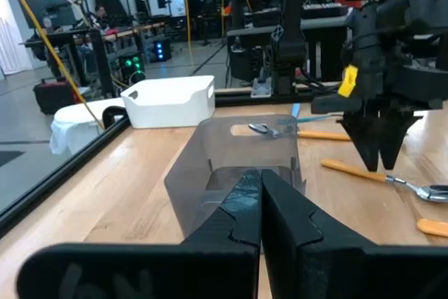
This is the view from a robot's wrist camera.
Is the fingertip distance to the orange handle seen at (435, 228) shorter than 20 centimeters? Yes or no? -> no
